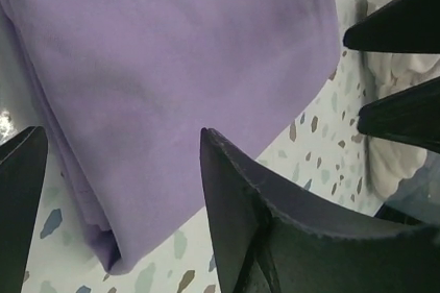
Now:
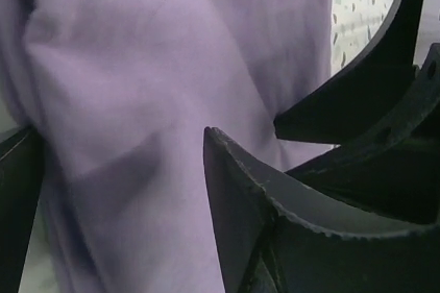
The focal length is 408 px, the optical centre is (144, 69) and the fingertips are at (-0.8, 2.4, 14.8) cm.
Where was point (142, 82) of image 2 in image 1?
out of view
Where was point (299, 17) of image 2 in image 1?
out of view
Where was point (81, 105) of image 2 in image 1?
[47, 9]
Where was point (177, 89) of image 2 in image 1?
out of view
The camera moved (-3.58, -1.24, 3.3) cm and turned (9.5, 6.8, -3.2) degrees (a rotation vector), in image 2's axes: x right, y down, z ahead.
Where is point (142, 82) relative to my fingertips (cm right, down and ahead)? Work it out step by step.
In image 1: out of view, so can't triangulate
Estimated depth ~ 15.6 cm
Right of the camera = (x - centre x) * depth / focal length = (142 - 144) * 15.6 / 408 = -0.1 cm
Down from the camera = (y - centre y) * depth / focal length = (82 - 69) * 15.6 / 408 = 0.5 cm
Offset = (right, down, depth) - fingertips = (-0.1, 0.5, 15.6) - (-0.8, 2.4, 14.8) = (0.7, -1.9, 0.8) cm
Between the fingers? no
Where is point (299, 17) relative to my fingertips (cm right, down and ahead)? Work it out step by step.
In image 1: out of view, so can't triangulate
Estimated depth ~ 27.2 cm
Right of the camera = (x - centre x) * depth / focal length = (299 - 144) * 27.2 / 408 = 10.3 cm
Down from the camera = (y - centre y) * depth / focal length = (17 - 69) * 27.2 / 408 = -3.5 cm
Offset = (right, down, depth) - fingertips = (10.3, -3.5, 27.2) - (-0.8, 2.4, 14.8) = (11.1, -5.9, 12.4) cm
Between the fingers? no
